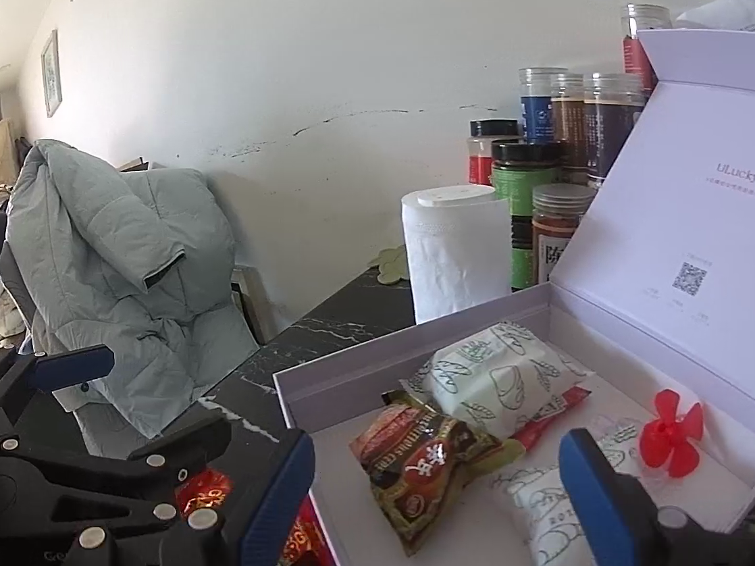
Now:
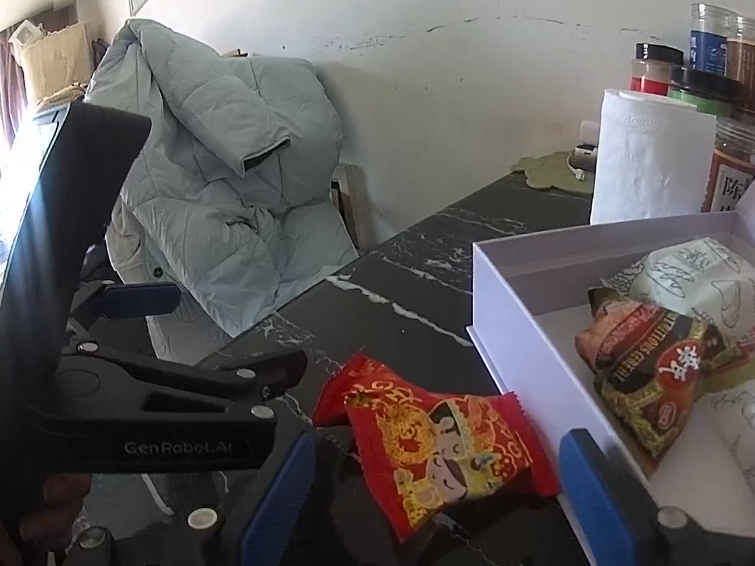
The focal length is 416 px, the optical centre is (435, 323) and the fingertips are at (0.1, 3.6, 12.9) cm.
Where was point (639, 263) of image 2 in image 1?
[428, 363]
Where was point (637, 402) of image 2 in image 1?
[391, 495]
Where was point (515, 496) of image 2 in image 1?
out of view
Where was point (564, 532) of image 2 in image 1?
out of view
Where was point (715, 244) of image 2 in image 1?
[503, 330]
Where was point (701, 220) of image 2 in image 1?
[503, 303]
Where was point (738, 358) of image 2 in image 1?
[491, 447]
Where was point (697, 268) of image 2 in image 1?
[477, 360]
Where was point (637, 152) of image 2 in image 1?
[432, 254]
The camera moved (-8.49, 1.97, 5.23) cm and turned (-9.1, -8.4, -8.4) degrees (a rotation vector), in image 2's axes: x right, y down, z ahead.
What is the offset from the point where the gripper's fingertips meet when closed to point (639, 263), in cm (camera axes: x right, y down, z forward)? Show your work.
In image 1: (428, 363)
Lens distortion: too large to triangulate
Depth by eye: about 22.1 cm
Right of the camera: about 11.9 cm
Down from the camera: about -3.5 cm
Offset = (right, down, depth) - fingertips = (11.9, -3.5, 22.1) - (0.1, 3.6, 12.9) = (11.8, -7.1, 9.2) cm
If I closed now, would that point be between the fingertips? no
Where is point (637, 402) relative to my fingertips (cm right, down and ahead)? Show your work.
In image 1: (391, 495)
Lens distortion: too large to triangulate
Depth by eye: about 15.3 cm
Right of the camera: about 8.2 cm
Down from the camera: about 3.2 cm
Offset = (right, down, depth) - fingertips = (8.2, 3.2, 15.3) - (0.1, 3.6, 12.9) = (8.1, -0.4, 2.4) cm
If I closed now, would that point be between the fingertips? no
